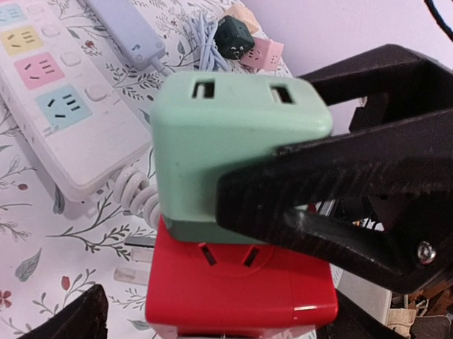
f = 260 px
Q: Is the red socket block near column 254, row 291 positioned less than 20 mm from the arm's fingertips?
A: No.
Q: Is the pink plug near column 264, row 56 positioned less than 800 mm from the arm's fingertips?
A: Yes.
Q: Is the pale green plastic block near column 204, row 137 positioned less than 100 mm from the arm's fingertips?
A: Yes.
